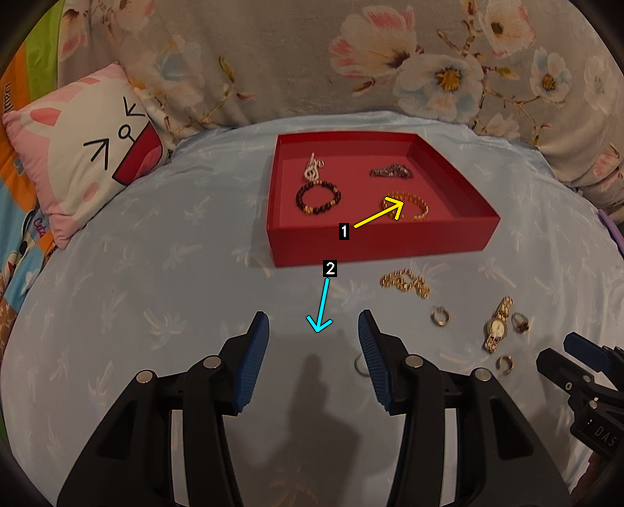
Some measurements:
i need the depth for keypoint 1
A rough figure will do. Depth: 29 centimeters.
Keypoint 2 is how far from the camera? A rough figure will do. Close to 18 centimeters.
